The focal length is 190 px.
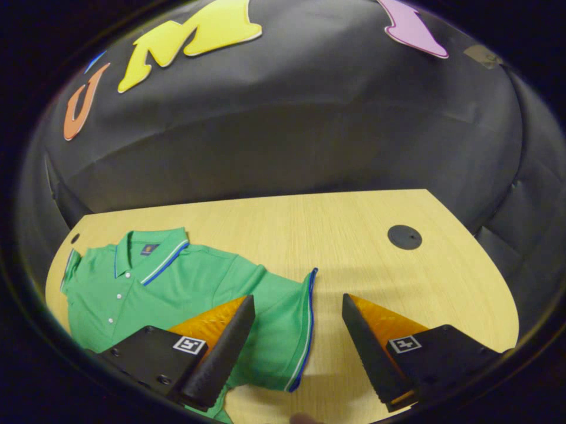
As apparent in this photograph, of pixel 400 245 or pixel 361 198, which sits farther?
pixel 361 198

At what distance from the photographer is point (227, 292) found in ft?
0.608

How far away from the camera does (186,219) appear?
329 millimetres

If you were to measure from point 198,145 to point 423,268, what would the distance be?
0.412 metres

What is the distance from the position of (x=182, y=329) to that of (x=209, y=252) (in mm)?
167

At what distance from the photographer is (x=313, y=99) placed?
0.244 meters

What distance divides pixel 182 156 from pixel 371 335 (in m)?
0.400

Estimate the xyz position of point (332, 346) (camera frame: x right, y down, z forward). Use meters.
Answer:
(0.040, 0.133, 0.120)

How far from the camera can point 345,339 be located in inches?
4.88

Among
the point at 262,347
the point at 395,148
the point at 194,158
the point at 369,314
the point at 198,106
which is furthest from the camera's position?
the point at 194,158

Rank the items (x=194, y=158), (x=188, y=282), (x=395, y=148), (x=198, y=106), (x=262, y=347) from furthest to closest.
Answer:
(x=194, y=158)
(x=395, y=148)
(x=198, y=106)
(x=188, y=282)
(x=262, y=347)

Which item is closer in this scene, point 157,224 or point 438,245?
point 438,245

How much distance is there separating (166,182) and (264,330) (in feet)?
1.242

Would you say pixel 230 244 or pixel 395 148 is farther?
pixel 395 148

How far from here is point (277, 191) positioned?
1.215 ft

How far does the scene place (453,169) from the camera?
0.922ft

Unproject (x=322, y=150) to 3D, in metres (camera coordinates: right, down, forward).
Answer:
(0.067, -0.121, 0.306)

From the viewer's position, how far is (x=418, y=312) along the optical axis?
0.126 meters

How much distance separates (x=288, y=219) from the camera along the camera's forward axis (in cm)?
29.3

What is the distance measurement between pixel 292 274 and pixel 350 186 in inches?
9.48

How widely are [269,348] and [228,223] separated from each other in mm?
224

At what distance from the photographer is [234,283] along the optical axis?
195 mm

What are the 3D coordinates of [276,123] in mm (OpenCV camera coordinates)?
(-12, -163, 277)
